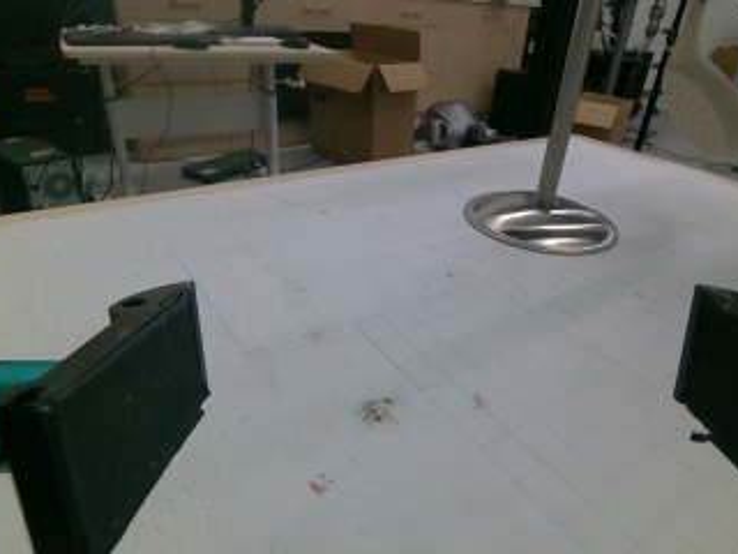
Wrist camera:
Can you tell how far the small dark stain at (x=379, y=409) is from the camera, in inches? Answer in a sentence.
From the viewpoint of this photo, the small dark stain at (x=379, y=409) is 10.4 in away.
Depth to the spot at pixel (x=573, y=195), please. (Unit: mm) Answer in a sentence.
The estimated depth of the spot at pixel (x=573, y=195) from the camera is 576 mm.
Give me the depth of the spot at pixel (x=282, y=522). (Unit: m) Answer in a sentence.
The range from the camera to the spot at pixel (x=282, y=522) is 0.205 m.
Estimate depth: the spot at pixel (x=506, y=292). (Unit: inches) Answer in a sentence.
The spot at pixel (x=506, y=292) is at a depth of 14.8 in.
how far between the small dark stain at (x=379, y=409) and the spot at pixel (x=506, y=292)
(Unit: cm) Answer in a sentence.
Taking depth into account, the small dark stain at (x=379, y=409) and the spot at pixel (x=506, y=292) are 16.0 cm apart.
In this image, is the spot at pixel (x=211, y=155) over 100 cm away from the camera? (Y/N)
Y
